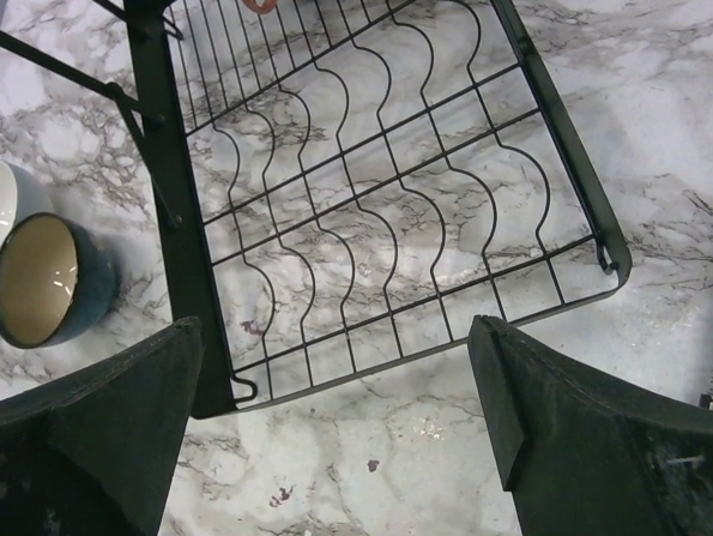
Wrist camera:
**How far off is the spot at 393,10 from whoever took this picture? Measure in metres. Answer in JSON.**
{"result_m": 0.38}

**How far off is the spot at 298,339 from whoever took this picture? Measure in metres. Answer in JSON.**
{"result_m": 0.38}

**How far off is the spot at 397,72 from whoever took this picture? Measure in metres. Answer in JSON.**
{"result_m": 0.37}

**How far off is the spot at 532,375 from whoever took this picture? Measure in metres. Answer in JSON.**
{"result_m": 0.10}

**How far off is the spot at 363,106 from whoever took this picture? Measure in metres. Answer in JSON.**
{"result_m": 0.38}

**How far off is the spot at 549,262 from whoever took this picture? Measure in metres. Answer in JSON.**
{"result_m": 0.29}

